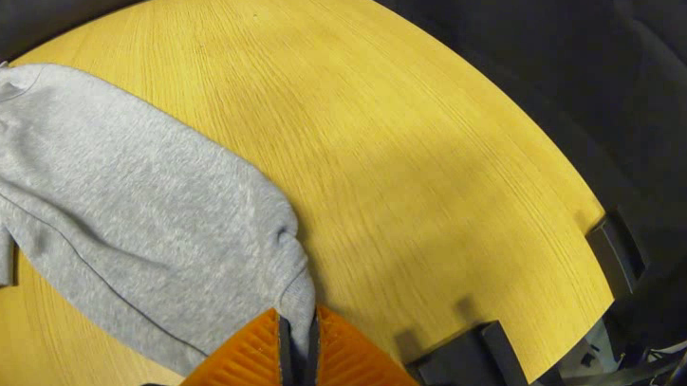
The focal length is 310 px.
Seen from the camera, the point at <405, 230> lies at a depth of 0.189 m.
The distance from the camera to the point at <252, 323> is 0.120 m.
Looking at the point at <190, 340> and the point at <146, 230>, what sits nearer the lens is the point at <190, 340>.
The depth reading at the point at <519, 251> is 0.190 m.
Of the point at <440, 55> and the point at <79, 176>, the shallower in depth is the point at <79, 176>.
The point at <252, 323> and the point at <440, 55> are 0.353 m apart.
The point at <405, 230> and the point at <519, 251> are 0.091 m apart.
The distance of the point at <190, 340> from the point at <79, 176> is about 0.170 m.
